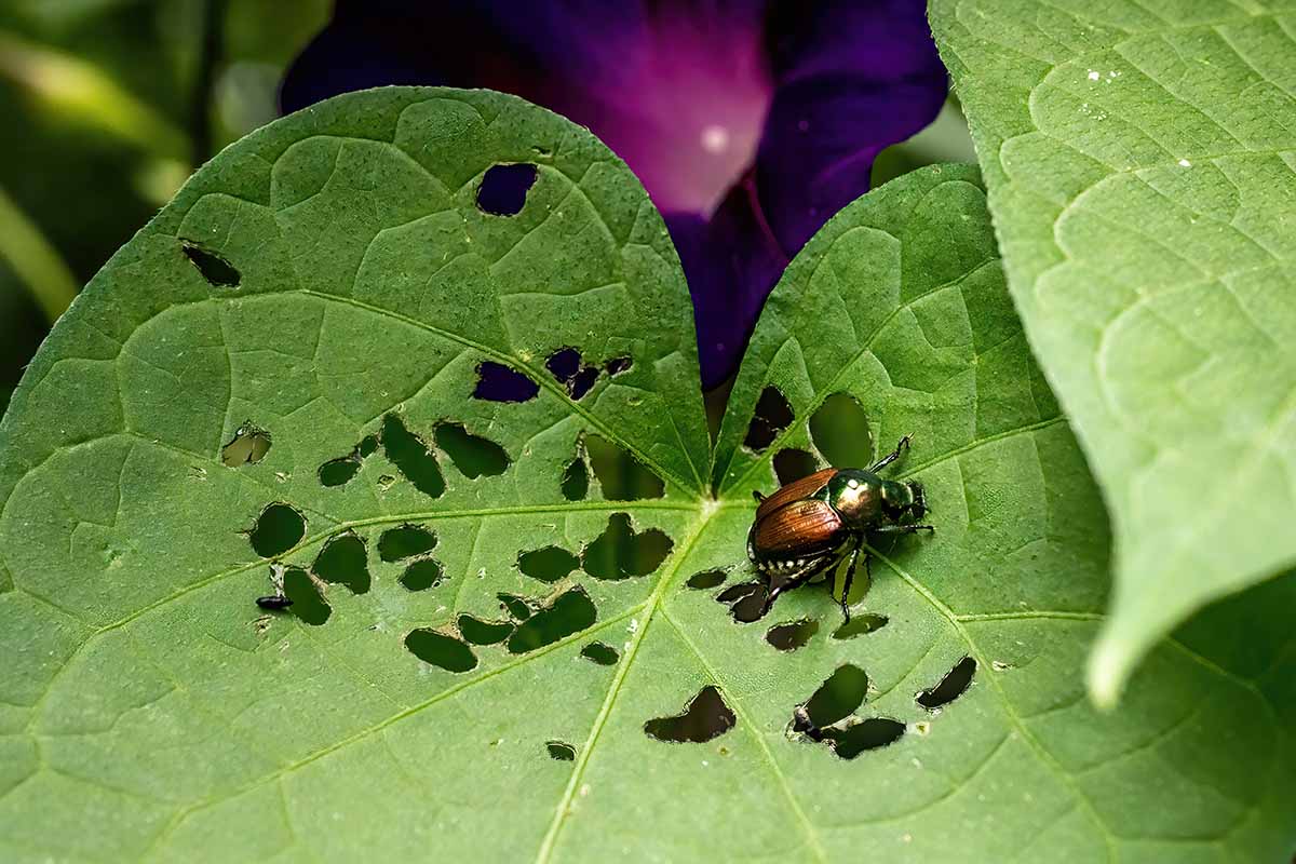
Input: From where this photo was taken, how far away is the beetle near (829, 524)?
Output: 11.8 cm
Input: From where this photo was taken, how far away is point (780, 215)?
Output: 13.0 cm
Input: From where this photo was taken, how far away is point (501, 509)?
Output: 11.8 cm
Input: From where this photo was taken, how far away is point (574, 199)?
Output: 12.0 cm
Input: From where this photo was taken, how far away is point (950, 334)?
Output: 11.5 cm
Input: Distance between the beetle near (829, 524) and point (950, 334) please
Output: 1.3 cm
